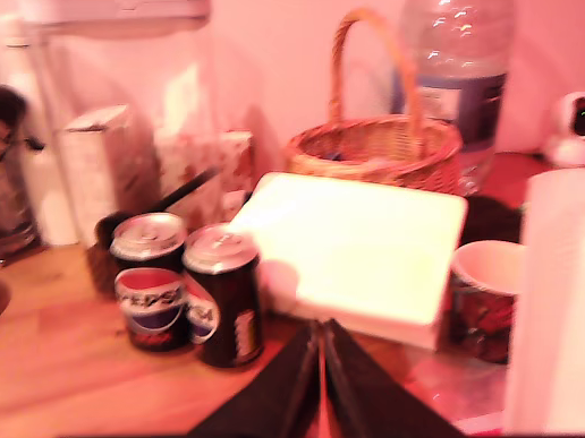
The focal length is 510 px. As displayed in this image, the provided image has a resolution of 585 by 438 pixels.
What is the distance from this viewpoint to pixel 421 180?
0.55 m

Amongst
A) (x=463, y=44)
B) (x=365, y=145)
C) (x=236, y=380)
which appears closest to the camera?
(x=236, y=380)

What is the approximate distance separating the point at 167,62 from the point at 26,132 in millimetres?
187

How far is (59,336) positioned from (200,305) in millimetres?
174

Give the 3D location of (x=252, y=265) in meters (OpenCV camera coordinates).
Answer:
(-0.032, 0.037, 0.405)

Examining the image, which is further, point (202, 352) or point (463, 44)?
point (463, 44)

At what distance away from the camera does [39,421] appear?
398 mm

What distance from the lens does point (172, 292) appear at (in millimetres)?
426

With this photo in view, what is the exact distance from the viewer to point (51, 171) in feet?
1.95

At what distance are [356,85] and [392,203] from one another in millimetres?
312

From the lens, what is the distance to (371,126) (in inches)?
27.41

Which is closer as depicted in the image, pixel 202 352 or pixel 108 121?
pixel 202 352

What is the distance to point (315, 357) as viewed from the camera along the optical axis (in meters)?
0.11

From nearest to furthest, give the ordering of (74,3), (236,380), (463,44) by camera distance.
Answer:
(236,380), (74,3), (463,44)

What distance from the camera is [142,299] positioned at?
0.43m

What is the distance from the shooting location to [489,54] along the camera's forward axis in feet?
2.14

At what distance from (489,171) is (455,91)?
0.17m

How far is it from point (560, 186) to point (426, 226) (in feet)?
0.76

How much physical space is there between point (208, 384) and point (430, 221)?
0.813 ft

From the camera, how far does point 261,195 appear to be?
21.60 inches

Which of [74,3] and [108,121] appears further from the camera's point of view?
[108,121]

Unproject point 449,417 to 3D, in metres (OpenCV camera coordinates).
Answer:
(0.119, 0.150, 0.386)

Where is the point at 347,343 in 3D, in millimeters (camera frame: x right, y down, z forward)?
(13, 28, 116)
